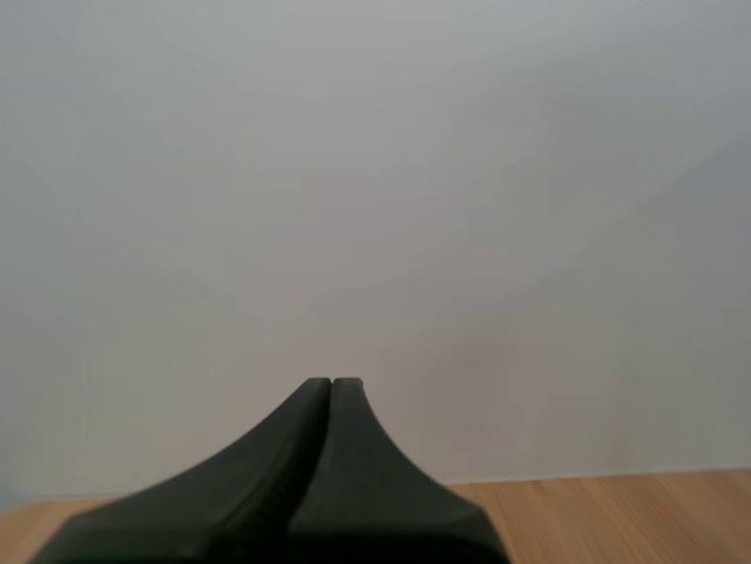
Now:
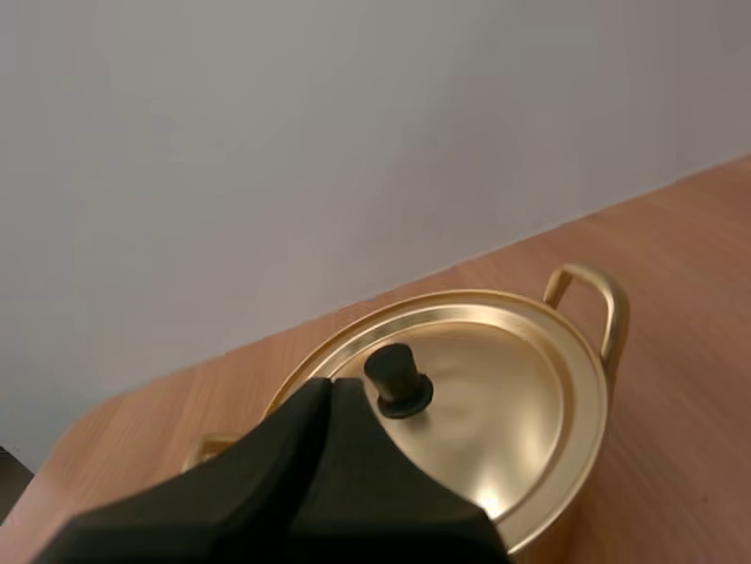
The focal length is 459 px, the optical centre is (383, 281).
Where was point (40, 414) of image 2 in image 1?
out of view
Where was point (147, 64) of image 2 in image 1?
[224, 251]
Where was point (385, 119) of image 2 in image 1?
[395, 353]
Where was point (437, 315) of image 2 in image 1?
out of view
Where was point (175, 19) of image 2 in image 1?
[263, 231]
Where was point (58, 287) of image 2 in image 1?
[47, 386]
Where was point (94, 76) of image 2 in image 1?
[177, 245]
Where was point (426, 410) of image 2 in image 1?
out of view
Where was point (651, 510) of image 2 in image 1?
out of view
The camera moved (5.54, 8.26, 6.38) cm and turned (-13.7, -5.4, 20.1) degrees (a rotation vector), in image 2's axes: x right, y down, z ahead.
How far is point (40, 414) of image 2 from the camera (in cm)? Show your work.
Same point in image 1: out of view, so can't triangulate
Depth: about 47.5 cm
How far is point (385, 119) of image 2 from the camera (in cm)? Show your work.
Same point in image 1: (395, 353)
Lens distortion: small
Without the rotation = (395, 353) rotated by (13.7, 5.4, -20.1) degrees = (443, 229)
Parallax in y = 229 - 119 = 110 px
Pixels from centre = 229 - 281 = -52 px
Depth = (focal length * move down - pixels from centre * move ahead) / parallax = (459 * 8.26 - (-52) * 6.38) / 110 = (3791.34 - (-331.76)) / 110 = 4123.1 / 110 = 37.5 cm
